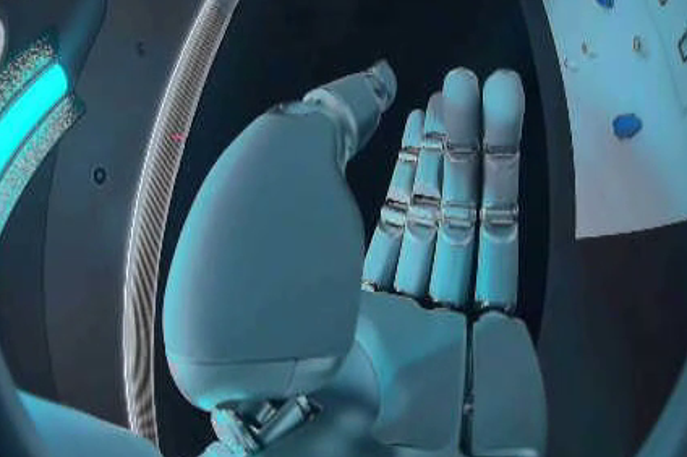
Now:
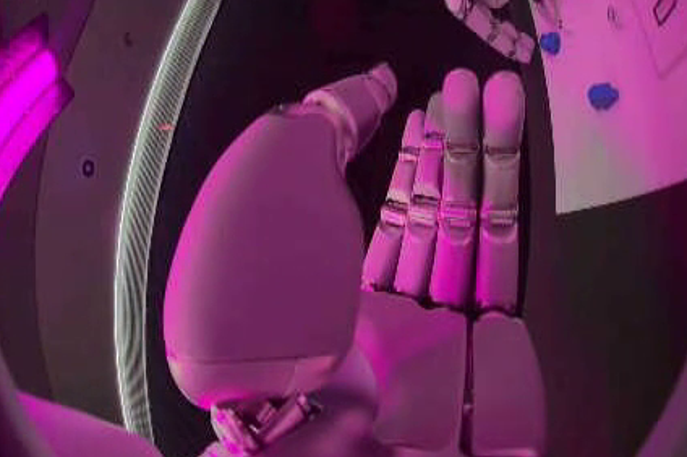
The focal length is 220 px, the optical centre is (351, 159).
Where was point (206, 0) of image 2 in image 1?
[218, 13]
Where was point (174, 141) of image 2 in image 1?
[185, 152]
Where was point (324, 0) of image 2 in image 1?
[337, 14]
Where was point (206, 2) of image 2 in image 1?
[218, 14]
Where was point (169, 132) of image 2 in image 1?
[180, 143]
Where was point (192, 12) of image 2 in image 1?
[203, 24]
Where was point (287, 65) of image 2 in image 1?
[300, 79]
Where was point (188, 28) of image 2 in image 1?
[200, 40]
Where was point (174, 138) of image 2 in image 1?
[185, 149]
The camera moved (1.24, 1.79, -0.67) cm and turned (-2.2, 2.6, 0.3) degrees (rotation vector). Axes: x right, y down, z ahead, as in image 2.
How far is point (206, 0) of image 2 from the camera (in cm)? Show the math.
Same point in image 1: (218, 13)
Lens distortion: too large to triangulate
Depth ≈ 138.2 cm
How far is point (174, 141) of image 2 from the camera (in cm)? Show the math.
Same point in image 1: (185, 152)
Lens distortion: too large to triangulate
Depth ≈ 111.9 cm
